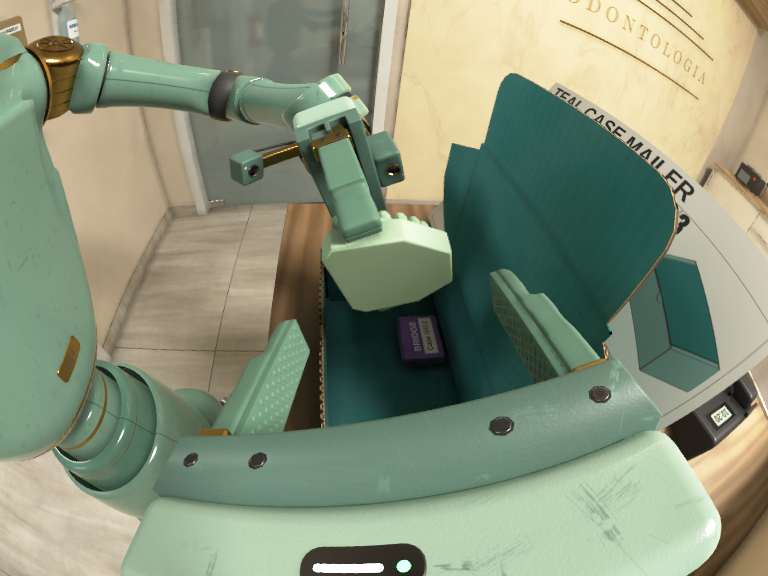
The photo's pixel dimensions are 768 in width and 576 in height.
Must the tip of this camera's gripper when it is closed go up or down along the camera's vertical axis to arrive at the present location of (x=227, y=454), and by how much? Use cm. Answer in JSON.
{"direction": "down", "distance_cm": 2.6}

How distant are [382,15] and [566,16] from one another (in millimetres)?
925

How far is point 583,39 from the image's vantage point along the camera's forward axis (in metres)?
1.135

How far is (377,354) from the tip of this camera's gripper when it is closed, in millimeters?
210

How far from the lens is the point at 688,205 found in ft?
0.626

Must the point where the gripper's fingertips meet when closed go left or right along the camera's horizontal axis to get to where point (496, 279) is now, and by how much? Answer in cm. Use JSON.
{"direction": "right", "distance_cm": 4.3}

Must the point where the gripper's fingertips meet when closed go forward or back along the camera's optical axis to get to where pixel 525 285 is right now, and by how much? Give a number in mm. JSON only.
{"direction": "forward", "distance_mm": 52}

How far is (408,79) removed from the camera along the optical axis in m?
1.330

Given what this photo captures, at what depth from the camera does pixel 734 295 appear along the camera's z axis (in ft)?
0.474

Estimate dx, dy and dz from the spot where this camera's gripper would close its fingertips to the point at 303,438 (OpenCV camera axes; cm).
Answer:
(-2.2, 2.0, -8.8)

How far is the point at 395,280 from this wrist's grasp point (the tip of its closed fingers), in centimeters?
4.9

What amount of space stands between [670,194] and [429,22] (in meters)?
1.542

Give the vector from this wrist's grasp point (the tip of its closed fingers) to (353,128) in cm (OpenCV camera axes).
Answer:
(-2.5, -11.9, 4.8)

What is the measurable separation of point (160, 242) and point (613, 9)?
282.8 centimetres

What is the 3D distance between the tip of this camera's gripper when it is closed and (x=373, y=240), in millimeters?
41

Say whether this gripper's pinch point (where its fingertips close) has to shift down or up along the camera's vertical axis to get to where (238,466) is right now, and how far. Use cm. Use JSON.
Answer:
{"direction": "down", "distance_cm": 2.6}

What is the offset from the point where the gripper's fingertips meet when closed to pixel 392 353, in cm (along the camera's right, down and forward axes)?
(0.5, 5.9, 20.3)

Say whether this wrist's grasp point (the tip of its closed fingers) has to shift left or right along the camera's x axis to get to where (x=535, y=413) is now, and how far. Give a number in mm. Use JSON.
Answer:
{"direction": "right", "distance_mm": 23}

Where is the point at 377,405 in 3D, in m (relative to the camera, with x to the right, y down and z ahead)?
(-0.006, 0.117, 0.313)

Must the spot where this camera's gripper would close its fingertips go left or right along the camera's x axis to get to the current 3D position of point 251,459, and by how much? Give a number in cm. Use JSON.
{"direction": "left", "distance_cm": 3.3}
